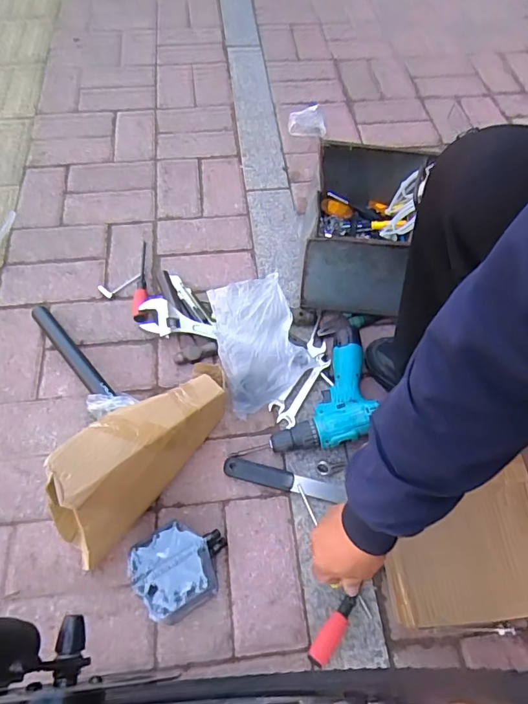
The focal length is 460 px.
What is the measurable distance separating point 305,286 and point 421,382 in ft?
1.518

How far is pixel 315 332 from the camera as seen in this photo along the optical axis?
846 mm

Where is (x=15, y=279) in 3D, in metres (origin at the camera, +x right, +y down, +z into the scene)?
(-0.471, -0.137, 0.873)

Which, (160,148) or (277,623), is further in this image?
(160,148)

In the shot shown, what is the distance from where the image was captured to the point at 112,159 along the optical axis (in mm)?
1075

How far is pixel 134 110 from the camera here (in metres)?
1.138

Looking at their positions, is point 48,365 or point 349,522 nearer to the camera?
point 349,522

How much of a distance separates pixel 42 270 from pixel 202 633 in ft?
2.258

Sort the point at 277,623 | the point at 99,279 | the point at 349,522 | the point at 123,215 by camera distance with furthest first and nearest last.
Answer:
the point at 123,215 > the point at 99,279 > the point at 277,623 > the point at 349,522

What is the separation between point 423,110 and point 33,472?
1.155 metres

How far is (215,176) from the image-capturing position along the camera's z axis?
3.440 ft

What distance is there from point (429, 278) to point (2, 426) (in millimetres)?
674

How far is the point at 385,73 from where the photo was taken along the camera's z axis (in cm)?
121.6

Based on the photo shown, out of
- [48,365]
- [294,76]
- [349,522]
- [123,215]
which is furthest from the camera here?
[294,76]

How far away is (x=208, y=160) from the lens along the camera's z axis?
3.507 ft

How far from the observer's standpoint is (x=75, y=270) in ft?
2.926

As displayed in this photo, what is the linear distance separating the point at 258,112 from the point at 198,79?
18.1 cm

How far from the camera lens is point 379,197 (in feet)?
3.161

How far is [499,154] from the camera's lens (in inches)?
15.98

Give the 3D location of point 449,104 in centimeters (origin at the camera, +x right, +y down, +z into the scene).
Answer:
(46.1, -61.6, 114.5)

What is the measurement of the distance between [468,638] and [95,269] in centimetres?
86.4

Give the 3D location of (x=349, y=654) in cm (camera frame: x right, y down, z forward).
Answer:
(11.1, 39.5, 60.1)

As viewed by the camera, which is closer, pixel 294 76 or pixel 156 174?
pixel 156 174
